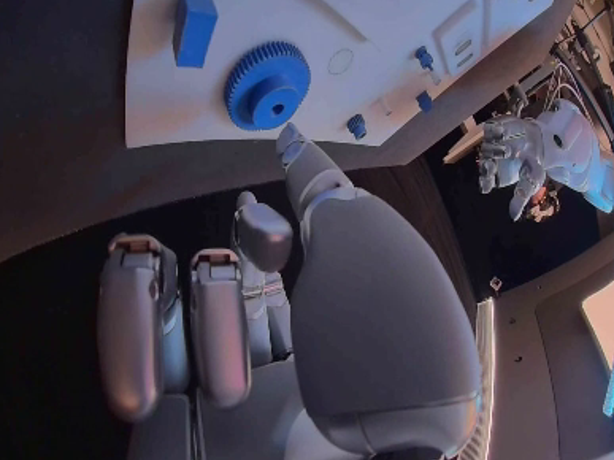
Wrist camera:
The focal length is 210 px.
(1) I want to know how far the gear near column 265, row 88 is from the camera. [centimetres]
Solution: The range from the camera to the gear near column 265, row 88 is 11.7 centimetres.
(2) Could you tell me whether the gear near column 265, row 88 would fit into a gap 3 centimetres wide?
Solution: No
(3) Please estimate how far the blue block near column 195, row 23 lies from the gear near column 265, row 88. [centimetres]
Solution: Measured point to point, the blue block near column 195, row 23 and the gear near column 265, row 88 are 6.3 centimetres apart.
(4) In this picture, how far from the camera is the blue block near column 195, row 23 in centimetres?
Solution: Along the camera's viewing axis, the blue block near column 195, row 23 is 5.7 centimetres out.
